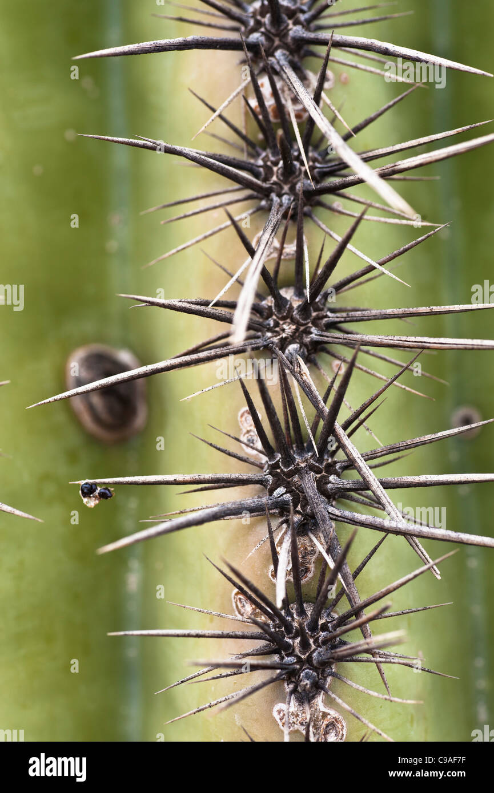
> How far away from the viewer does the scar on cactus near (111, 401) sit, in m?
~0.145 m
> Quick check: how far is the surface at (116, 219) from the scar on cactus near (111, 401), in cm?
~3.1 cm
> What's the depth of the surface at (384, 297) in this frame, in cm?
~13.4 cm
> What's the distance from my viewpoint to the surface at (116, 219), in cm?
~14.8 cm
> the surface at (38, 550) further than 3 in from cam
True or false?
True
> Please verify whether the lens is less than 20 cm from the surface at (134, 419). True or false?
True
